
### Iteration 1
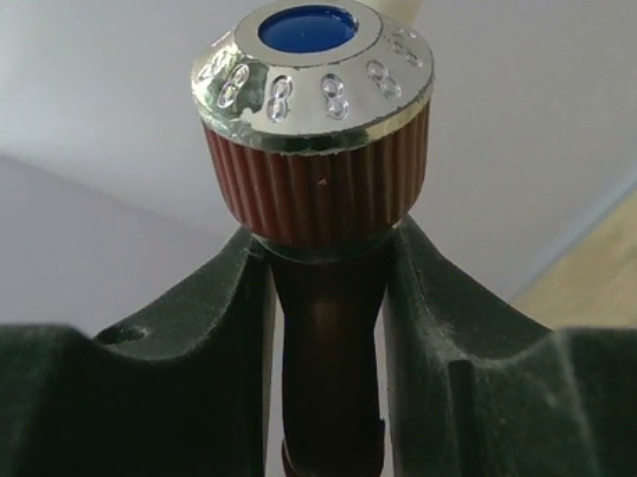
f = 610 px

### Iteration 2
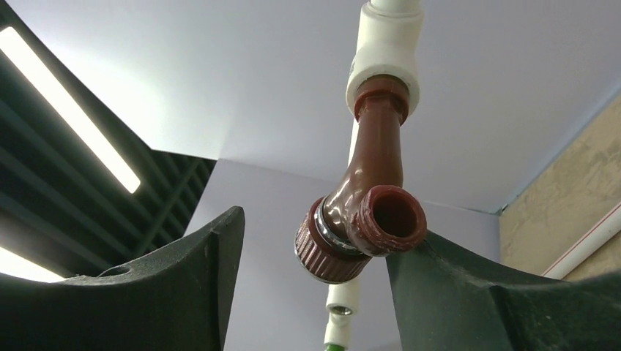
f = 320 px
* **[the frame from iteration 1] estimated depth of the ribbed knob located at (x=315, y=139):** 3.3 inches.
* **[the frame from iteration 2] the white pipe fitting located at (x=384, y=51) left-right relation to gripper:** Right.
